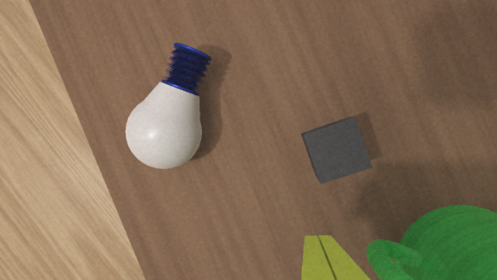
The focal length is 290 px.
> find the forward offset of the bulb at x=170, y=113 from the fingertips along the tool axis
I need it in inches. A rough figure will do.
That'd be 3 inches.
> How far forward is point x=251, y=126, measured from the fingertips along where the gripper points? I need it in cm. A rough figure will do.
Estimated 12 centimeters.
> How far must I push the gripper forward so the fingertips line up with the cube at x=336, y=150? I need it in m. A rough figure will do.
0.08 meters along the approach axis.
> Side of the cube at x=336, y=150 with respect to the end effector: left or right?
Right for the cube at x=336, y=150.
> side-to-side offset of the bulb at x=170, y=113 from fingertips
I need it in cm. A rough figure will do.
That's 7 centimeters to the left.
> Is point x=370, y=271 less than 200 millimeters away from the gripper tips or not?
yep
